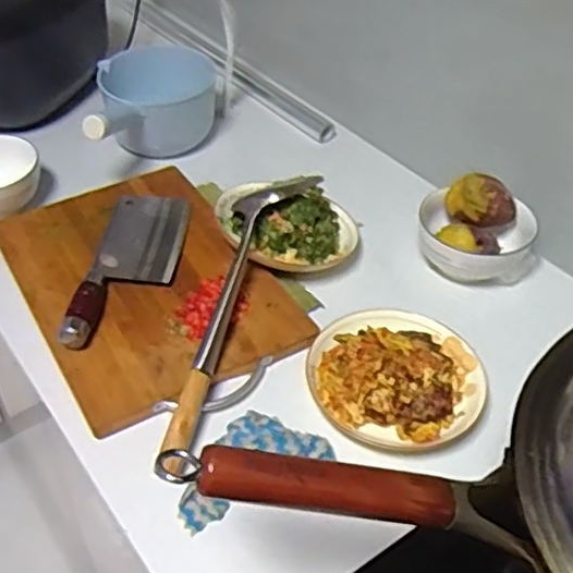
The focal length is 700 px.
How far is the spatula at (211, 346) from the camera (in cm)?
72.3
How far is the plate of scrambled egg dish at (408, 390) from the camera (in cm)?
69.3
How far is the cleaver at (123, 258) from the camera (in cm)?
79.5
